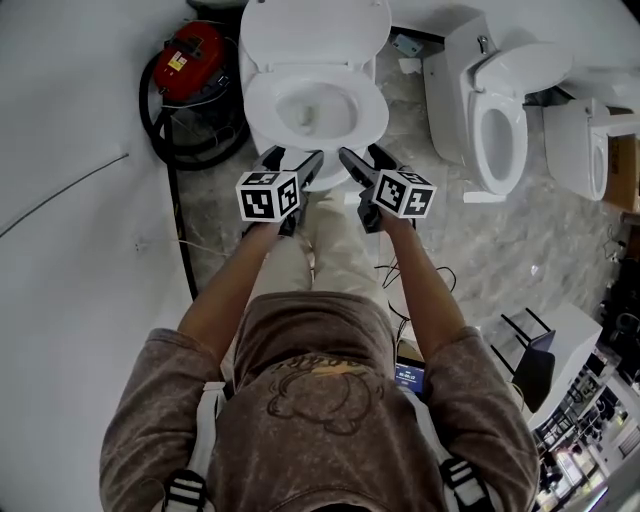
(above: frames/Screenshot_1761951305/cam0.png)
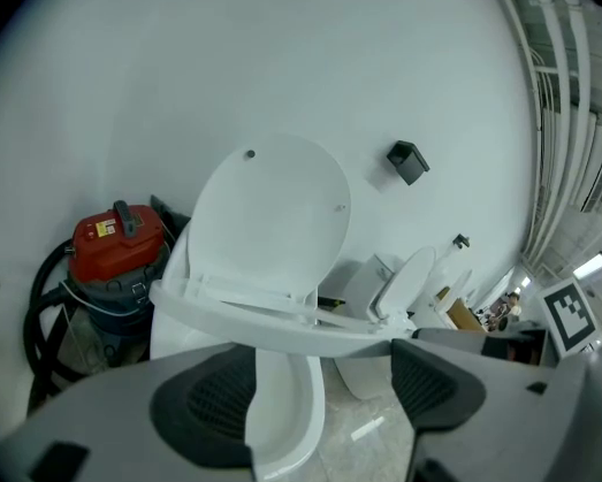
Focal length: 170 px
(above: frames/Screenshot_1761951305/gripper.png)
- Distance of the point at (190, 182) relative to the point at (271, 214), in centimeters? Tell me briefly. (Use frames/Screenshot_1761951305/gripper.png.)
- 43.1cm
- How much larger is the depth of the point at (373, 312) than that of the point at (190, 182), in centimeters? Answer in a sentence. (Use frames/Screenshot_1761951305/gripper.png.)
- That's about 17.3cm.
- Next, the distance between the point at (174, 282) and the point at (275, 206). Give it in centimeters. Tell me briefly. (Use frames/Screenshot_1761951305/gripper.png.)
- Looks like 28.3cm.
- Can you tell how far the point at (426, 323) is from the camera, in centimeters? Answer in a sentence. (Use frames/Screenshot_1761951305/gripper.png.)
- I'd say 121.4cm.
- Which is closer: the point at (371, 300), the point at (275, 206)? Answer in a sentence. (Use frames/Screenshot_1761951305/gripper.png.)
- I'd say the point at (275, 206).
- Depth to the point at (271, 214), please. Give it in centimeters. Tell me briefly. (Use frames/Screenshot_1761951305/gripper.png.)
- Depth: 40.7cm.
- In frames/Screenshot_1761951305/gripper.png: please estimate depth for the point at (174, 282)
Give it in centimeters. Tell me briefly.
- About 33.9cm from the camera.
